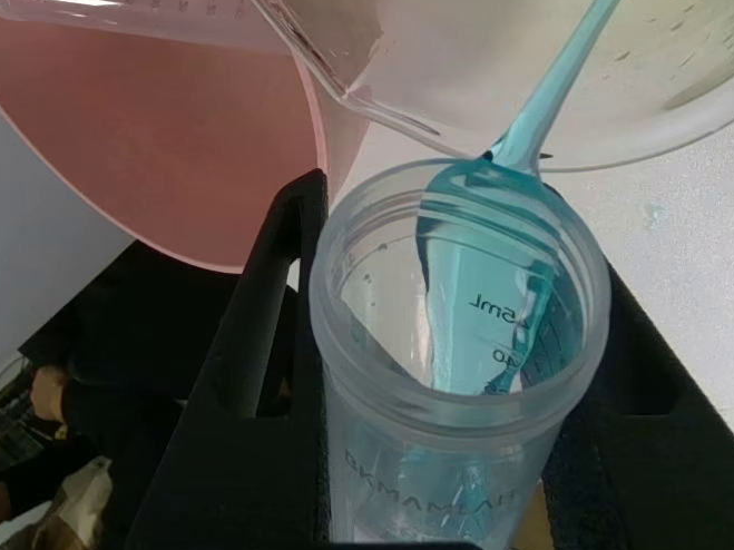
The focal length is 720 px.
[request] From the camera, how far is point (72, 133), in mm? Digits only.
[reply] 249
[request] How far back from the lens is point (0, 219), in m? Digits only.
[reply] 0.483
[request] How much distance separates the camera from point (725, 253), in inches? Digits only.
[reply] 8.5
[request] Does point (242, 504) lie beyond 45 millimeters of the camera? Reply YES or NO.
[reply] YES
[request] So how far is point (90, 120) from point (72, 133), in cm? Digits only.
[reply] 0.8
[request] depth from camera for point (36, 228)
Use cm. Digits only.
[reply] 53.5
